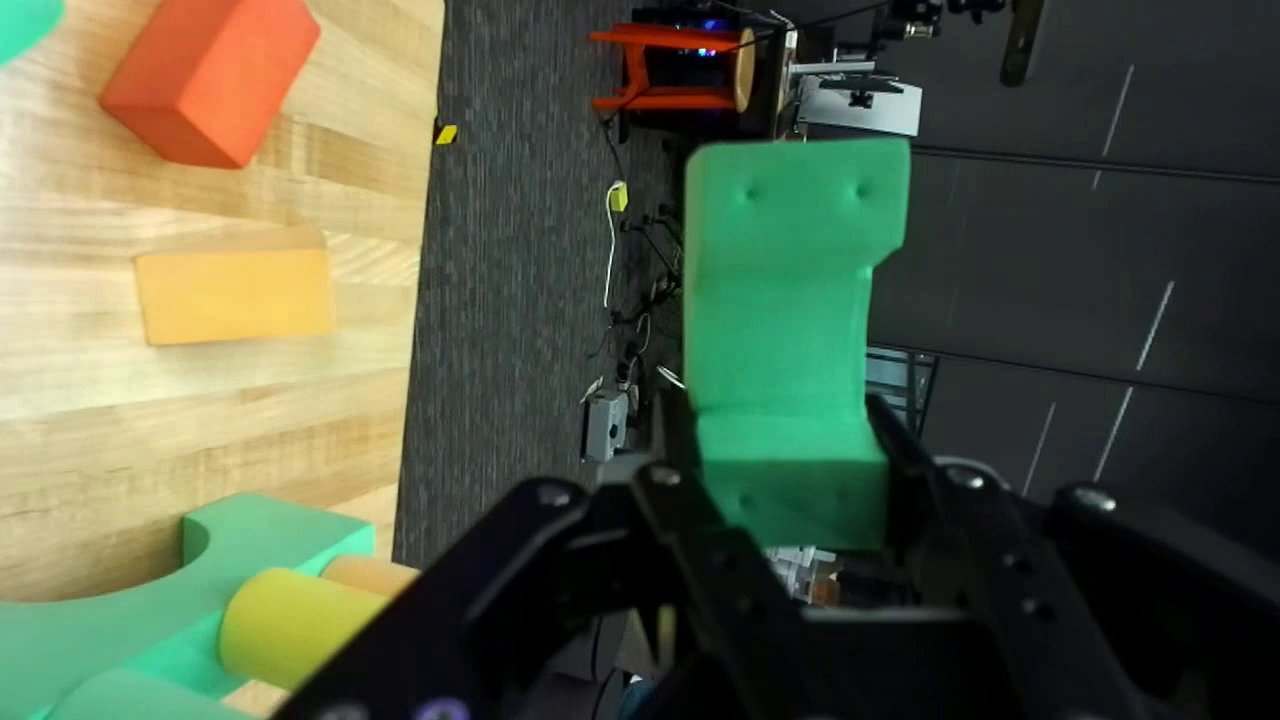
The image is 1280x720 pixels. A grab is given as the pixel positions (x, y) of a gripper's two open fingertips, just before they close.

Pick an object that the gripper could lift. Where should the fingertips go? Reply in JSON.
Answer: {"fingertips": [[241, 217], [258, 352]]}

